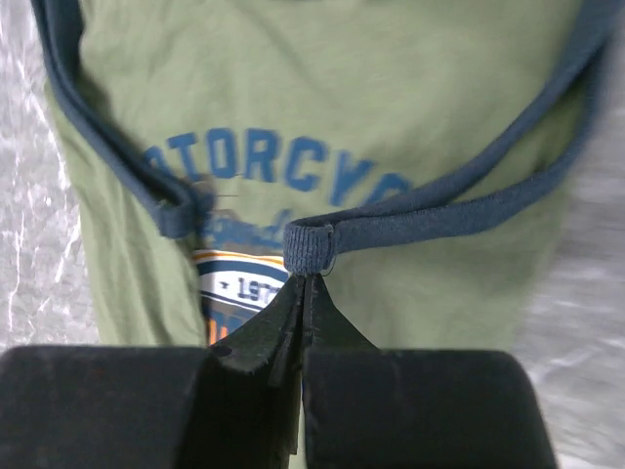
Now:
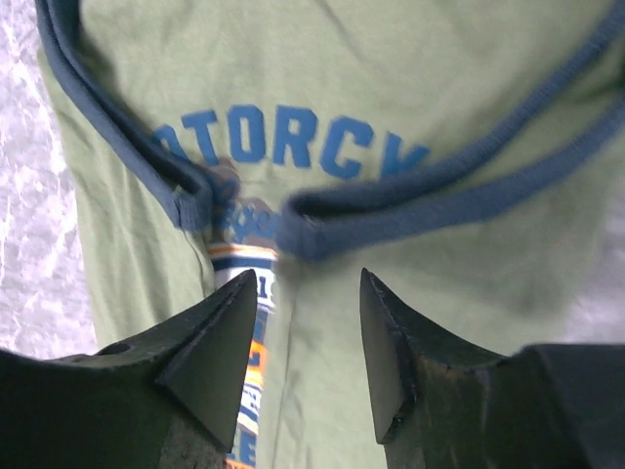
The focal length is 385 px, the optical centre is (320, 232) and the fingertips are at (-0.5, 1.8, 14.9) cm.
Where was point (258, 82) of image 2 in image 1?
[229, 108]
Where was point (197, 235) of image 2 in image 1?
[182, 243]
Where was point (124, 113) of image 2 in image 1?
[118, 137]
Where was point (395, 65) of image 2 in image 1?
[343, 93]
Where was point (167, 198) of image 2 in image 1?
[155, 211]
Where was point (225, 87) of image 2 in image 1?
[203, 113]
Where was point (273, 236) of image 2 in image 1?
[248, 242]
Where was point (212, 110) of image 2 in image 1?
[193, 133]
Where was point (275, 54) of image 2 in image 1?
[243, 84]
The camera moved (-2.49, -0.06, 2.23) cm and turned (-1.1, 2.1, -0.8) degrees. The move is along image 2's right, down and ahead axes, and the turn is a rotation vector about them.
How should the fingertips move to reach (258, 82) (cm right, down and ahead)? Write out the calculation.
Match in image 1: (229, 108)
Lens distortion: small
With the camera's turn undone = (229, 108) rotated by (1.1, -2.1, 0.8) degrees = (215, 97)
Shift in x = 215 - 258 = -43 px
Pixels from centre = 215 - 320 = -105 px
Depth = (focal length × move right - pixels from centre × move ahead) / shift = (385 × (-2.49) - (-105) × 2.23) / (-43) = (-958.65 - (-234.15)) / (-43) = -724.5 / (-43) = 16.8 cm
Right of the camera = (x - centre x) × depth / focal length = (258 - 320) × 16.8 / 385 = -2.7 cm
Down from the camera = (y - centre y) × depth / focal length = (82 - 232) × 16.8 / 385 = -6.5 cm
From the fingertips = (right, down, depth) - fingertips = (-2.7, -6.5, 16.8) - (-0.5, 1.8, 14.9) = (-2.2, -8.3, 1.9) cm
Would closing now pinch that exact spot? no
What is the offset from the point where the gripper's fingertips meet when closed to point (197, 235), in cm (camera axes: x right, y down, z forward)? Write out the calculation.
Match in image 1: (182, 243)
Lens distortion: small
With the camera's turn undone = (182, 243) rotated by (1.1, -2.1, 0.8) degrees = (166, 234)
Shift in x = 166 - 197 = -31 px
Pixels from centre = 166 - 320 = -154 px
Depth = (focal length × move right - pixels from centre × move ahead) / shift = (385 × (-2.49) - (-154) × 2.23) / (-31) = (-958.65 - (-343.42)) / (-31) = -615.23 / (-31) = 19.8 cm
Right of the camera = (x - centre x) × depth / focal length = (197 - 320) × 19.8 / 385 = -6.3 cm
Down from the camera = (y - centre y) × depth / focal length = (235 - 232) × 19.8 / 385 = 0.2 cm
From the fingertips = (right, down, depth) - fingertips = (-6.3, 0.2, 19.8) - (-0.5, 1.8, 14.9) = (-5.8, -1.6, 4.9) cm
Would closing now pinch that exact spot? no
